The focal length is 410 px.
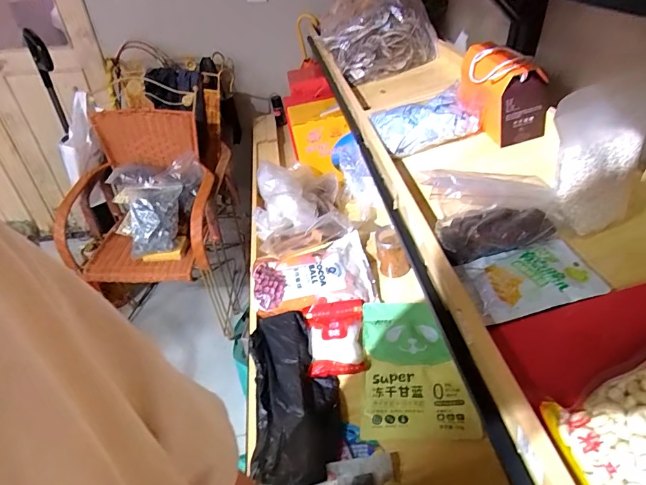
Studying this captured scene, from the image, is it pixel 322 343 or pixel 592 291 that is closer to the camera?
pixel 592 291

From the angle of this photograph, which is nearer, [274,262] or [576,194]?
[576,194]

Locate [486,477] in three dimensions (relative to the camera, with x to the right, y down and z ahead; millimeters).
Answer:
(273, 392, 674)

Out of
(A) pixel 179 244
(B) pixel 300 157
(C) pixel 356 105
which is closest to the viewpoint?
(C) pixel 356 105

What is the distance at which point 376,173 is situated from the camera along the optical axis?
2.579ft

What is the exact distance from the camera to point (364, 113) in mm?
937

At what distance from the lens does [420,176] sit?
53.7 centimetres

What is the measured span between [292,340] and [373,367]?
0.631 feet

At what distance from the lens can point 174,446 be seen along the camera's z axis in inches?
12.11

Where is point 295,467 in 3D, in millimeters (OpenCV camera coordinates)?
(-46, 386, 709)

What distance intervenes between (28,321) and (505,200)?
516 millimetres

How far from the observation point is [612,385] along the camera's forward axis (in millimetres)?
339

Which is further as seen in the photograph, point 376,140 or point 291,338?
point 291,338

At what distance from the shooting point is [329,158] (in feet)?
4.51

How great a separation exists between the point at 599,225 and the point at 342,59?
0.86m

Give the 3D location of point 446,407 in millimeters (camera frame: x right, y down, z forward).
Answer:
(245, 326, 804)

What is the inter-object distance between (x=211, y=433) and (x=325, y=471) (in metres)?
0.48

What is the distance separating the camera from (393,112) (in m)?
0.85

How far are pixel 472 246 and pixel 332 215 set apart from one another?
65.3 centimetres

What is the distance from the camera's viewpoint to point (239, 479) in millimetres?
369

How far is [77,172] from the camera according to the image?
1620 mm

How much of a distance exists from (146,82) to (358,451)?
4.908 ft

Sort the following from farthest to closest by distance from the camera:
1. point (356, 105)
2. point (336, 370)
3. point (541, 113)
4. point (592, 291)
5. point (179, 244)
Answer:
point (179, 244) > point (356, 105) > point (336, 370) > point (541, 113) > point (592, 291)
